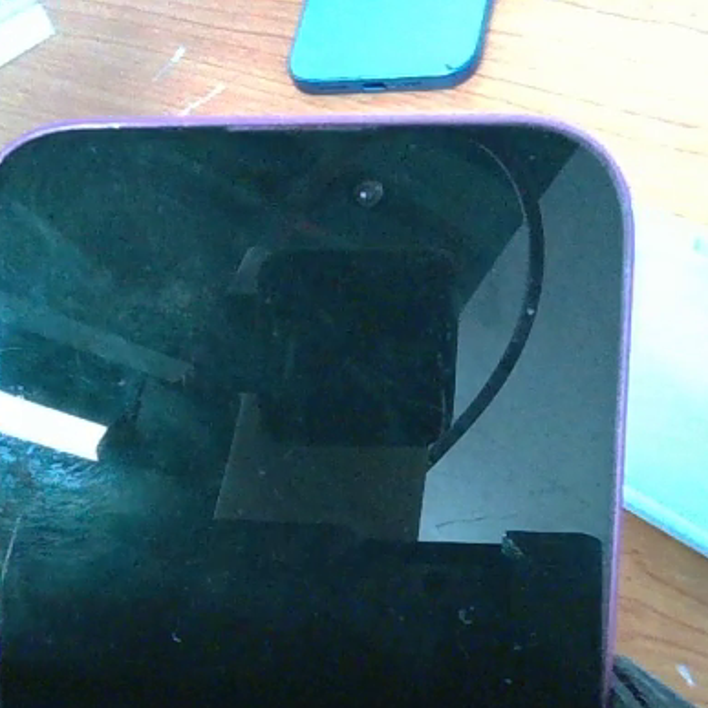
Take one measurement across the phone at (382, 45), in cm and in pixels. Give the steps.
Physical size ≈ 7.1 cm
Endpoints: (293, 45), (482, 45)
Apparent size = 482 - 293 = 189 px
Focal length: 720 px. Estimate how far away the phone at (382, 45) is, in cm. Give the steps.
Depth = focal length × physical size / apparent size = 720 × 7.1 / 189 = 27.0 cm
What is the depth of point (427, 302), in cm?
7.4
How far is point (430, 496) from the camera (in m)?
0.076
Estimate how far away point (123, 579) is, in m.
0.078
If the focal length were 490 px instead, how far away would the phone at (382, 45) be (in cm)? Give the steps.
Depth = focal length × physical size / apparent size = 490 × 7.1 / 189 = 18.4 cm
